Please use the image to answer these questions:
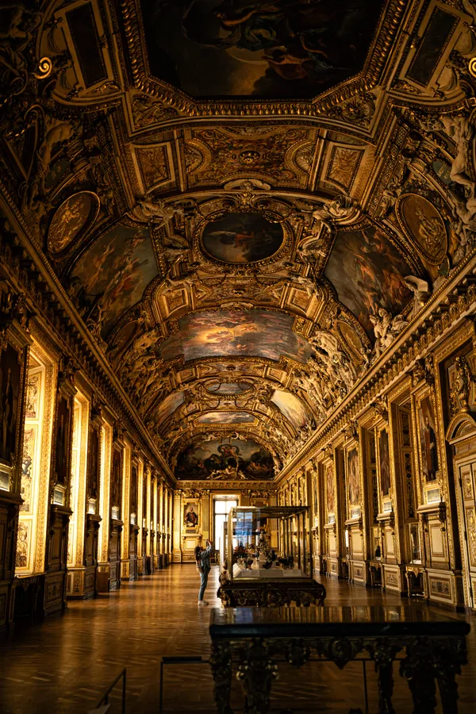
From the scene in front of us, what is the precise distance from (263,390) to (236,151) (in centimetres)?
2184

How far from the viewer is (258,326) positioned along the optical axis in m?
25.2

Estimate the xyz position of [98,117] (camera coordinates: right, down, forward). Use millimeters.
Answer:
(-2519, -4328, 11648)

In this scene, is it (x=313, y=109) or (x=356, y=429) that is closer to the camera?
(x=313, y=109)

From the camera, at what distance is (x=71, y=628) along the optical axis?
11.0 m

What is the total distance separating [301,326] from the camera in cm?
2339

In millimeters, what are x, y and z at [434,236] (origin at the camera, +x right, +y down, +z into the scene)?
(4253, -2621, 13945)

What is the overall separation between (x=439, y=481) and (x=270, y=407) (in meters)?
23.4

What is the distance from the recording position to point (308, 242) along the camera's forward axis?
1741 cm

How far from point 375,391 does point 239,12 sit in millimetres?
12653

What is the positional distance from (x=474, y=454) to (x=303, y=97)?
7634mm

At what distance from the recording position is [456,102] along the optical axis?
1089 centimetres

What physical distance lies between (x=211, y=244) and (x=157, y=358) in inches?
342

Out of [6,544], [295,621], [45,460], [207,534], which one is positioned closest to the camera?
[295,621]

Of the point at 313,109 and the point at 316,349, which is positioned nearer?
the point at 313,109

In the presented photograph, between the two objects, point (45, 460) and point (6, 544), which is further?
point (45, 460)

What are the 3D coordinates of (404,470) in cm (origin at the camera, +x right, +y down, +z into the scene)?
(466, 319, 1805)

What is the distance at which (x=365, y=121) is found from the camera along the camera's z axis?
12273 millimetres

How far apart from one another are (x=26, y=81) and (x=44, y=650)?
8.12 meters

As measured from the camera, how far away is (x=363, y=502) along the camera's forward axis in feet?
70.2

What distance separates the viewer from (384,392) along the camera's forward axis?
19109mm

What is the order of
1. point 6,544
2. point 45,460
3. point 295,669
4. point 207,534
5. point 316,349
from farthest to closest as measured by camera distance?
point 207,534, point 316,349, point 45,460, point 6,544, point 295,669

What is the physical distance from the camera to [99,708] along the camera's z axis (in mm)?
4754
